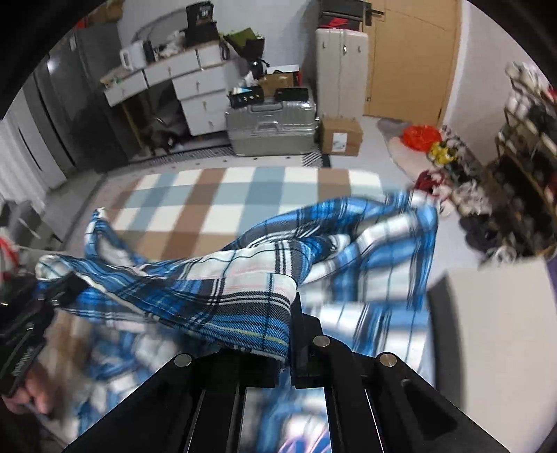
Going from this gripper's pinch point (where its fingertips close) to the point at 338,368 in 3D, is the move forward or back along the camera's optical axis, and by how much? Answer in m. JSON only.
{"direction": "back", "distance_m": 0.068}

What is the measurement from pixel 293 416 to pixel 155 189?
19.71 inches

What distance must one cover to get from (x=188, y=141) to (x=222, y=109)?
1.351 feet

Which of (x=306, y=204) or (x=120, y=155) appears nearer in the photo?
(x=306, y=204)

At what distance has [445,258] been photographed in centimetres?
73.0

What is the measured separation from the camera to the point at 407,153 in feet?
3.783

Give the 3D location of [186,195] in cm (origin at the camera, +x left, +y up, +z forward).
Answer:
(19.3, 9.3, 39.5)

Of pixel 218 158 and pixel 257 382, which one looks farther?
pixel 218 158

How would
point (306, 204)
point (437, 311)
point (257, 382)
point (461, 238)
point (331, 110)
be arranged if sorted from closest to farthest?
point (257, 382)
point (437, 311)
point (306, 204)
point (461, 238)
point (331, 110)

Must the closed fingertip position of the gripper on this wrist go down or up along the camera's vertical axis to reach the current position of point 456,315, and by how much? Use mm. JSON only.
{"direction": "down", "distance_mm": 50}

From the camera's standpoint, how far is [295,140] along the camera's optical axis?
1054mm

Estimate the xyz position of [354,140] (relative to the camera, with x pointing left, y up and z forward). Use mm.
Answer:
(-408, 574, 1085)

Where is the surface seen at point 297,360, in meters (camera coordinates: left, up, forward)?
(-0.005, -0.044, 0.071)

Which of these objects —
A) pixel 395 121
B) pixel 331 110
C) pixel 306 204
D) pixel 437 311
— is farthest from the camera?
pixel 395 121

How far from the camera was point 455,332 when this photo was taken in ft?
0.562

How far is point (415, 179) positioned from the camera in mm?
998

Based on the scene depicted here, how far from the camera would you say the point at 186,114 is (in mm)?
1115

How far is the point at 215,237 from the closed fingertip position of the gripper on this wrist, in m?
0.228

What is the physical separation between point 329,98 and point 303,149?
0.373m

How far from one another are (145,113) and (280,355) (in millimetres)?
1852

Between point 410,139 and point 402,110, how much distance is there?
48.7 centimetres

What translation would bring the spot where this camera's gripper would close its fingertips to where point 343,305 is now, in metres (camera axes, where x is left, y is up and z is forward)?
(-0.064, -0.032, 0.089)

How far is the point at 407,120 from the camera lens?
1425 mm

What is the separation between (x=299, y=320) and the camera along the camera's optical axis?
0.307ft

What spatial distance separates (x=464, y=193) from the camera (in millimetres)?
819

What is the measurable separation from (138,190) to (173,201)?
0.145 m

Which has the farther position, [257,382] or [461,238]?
[461,238]
